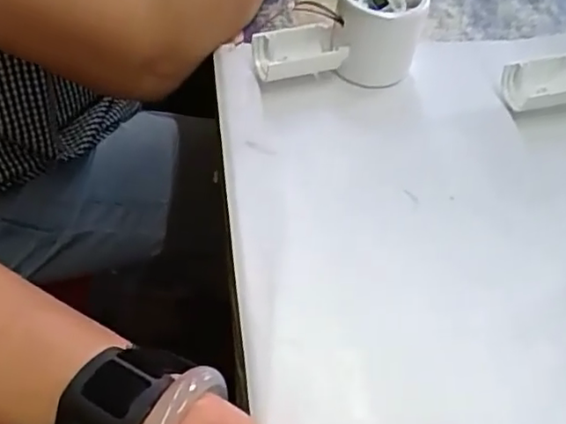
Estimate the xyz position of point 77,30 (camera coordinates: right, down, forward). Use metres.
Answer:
(-0.125, -0.111, 0.364)

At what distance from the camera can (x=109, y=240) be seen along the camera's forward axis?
0.594 meters

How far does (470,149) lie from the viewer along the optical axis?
0.388 meters

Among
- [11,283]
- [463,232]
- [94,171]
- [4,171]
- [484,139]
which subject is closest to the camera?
[11,283]

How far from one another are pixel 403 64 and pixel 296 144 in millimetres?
102

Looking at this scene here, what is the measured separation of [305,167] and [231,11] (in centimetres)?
12.4

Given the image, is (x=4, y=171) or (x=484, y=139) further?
(x=4, y=171)

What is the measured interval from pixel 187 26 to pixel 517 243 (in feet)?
0.804

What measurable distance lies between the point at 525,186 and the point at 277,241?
6.01 inches

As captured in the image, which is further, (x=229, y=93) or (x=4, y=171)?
(x=4, y=171)

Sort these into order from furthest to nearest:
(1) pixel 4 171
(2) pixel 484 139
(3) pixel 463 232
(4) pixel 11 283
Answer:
(1) pixel 4 171 > (2) pixel 484 139 > (3) pixel 463 232 > (4) pixel 11 283

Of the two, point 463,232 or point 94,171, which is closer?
point 463,232

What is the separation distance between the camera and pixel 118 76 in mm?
397

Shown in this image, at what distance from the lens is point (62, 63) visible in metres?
0.374

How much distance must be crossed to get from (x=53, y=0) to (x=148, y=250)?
31.0 centimetres

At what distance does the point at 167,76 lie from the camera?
413 mm

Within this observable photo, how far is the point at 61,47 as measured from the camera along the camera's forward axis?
0.362 m

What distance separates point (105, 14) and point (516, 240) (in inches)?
10.94

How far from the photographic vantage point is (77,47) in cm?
36.6

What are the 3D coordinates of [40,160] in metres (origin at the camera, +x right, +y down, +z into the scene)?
(-0.218, -0.046, 0.536)

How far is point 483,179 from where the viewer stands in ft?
1.226

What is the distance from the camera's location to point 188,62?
0.416 meters

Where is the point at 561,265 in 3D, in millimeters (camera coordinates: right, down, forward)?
(152, 29, 340)
